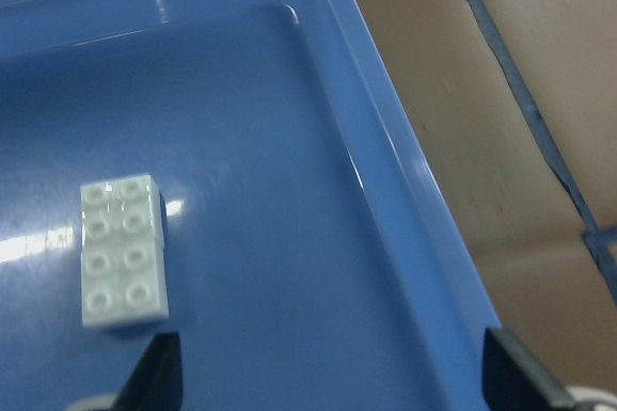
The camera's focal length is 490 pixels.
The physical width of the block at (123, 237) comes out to 34 mm.
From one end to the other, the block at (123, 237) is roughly 64 mm.
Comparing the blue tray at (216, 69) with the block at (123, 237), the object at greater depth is the blue tray.
